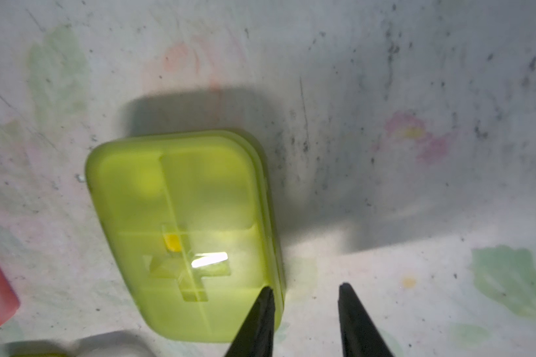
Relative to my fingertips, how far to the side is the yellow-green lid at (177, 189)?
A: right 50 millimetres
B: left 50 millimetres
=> B: left 50 millimetres
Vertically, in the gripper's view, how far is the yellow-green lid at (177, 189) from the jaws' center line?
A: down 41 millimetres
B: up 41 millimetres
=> B: up 41 millimetres
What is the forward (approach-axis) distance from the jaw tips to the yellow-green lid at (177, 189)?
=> 11 millimetres.
